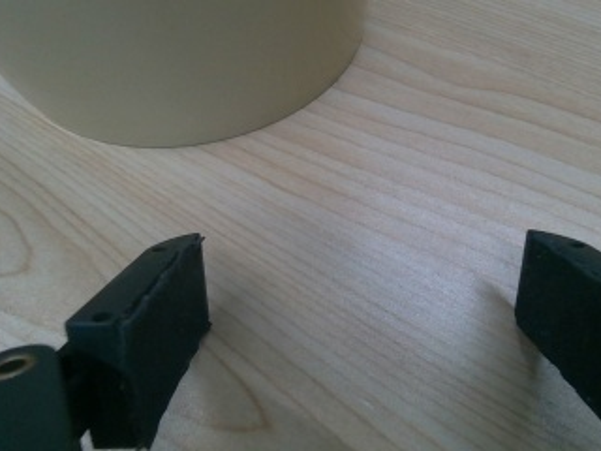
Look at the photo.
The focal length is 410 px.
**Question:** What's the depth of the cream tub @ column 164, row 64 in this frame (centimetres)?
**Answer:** Approx. 10.3 cm

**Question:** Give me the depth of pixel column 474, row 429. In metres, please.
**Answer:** Approx. 0.087 m

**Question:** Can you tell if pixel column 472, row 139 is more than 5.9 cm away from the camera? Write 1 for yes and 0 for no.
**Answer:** 1

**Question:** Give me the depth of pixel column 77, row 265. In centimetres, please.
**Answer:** Approx. 11.2 cm

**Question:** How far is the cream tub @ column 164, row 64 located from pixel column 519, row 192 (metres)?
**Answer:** Approx. 0.102 m

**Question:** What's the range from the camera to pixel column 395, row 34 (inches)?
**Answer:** Approx. 5.9 in

